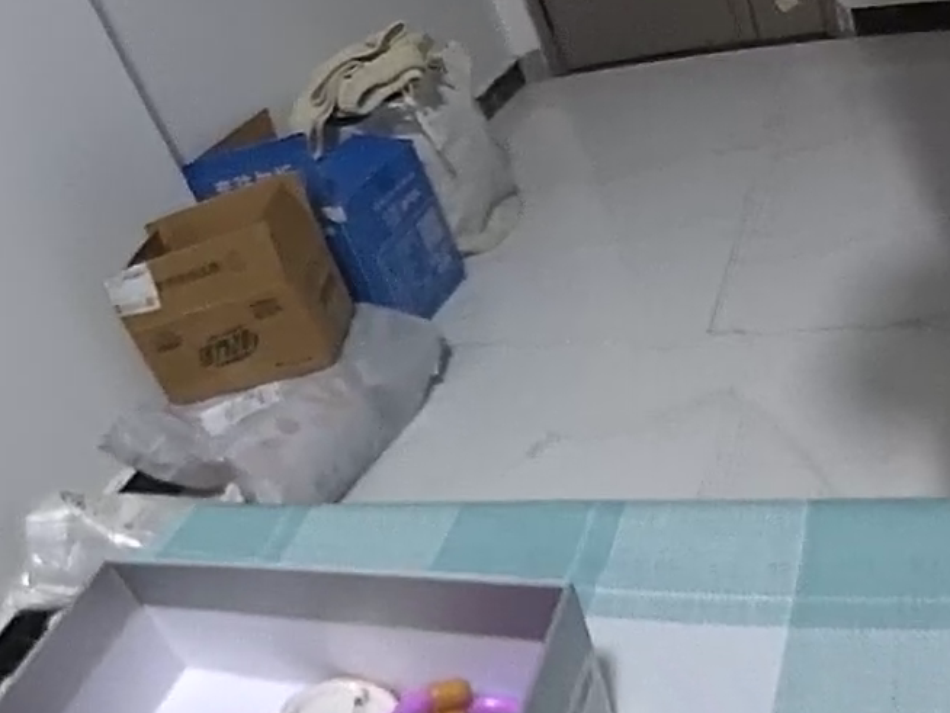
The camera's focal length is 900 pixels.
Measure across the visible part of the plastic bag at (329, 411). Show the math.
Physical size ~ 41.5 cm
Opposite edges: (175, 483), (444, 358)
Apparent size = sqrt((444 - 175)**2 + (483 - 358)**2) = 297 px
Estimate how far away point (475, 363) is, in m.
1.30
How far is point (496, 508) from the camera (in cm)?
36.1
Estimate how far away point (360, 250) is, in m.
1.29
